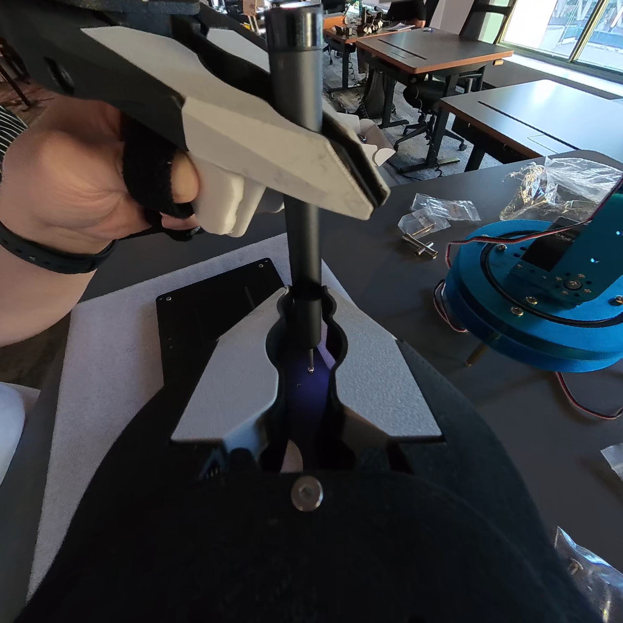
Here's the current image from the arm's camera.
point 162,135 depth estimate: 9.3 centimeters
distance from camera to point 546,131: 127.9 centimeters
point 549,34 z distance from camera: 293.5 centimeters
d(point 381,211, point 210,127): 32.1 centimeters
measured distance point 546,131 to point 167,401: 192.1 centimeters
